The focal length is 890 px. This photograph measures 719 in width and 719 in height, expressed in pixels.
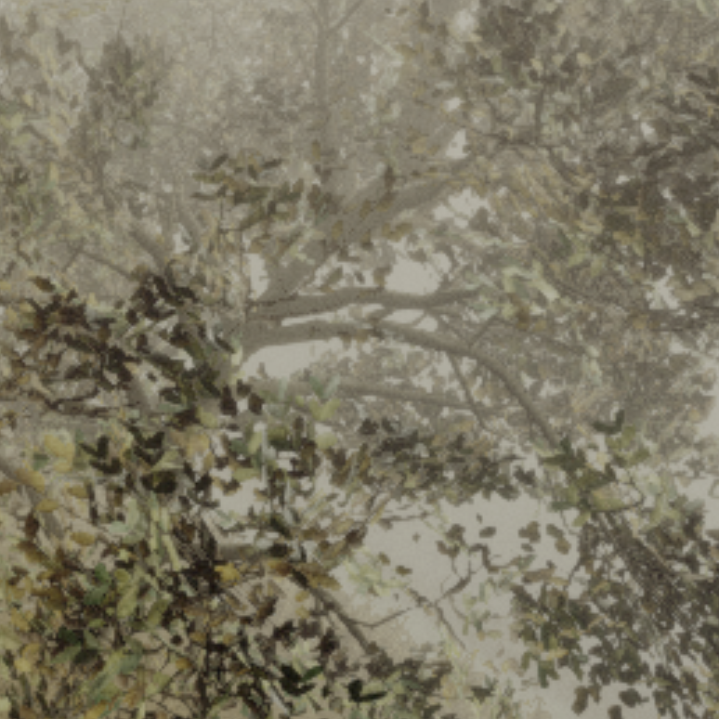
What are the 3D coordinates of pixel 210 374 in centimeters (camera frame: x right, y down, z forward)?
(-70, 6, 405)

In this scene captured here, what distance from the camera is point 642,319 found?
5.21 m

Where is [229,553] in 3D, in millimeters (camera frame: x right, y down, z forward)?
(-1104, 1580, 7343)

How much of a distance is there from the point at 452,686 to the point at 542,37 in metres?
3.85

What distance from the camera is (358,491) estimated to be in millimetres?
5626

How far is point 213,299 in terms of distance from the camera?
221 inches

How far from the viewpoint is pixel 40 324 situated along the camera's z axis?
400 centimetres

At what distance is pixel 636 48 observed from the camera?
5242 mm

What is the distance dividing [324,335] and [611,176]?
2729 millimetres

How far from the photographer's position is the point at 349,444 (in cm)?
1075

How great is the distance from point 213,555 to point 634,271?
2727mm

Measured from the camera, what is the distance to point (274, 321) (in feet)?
17.9

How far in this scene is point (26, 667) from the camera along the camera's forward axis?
157 inches

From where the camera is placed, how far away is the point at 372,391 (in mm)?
8645

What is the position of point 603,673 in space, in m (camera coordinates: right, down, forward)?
(1.72, 2.25, 6.72)
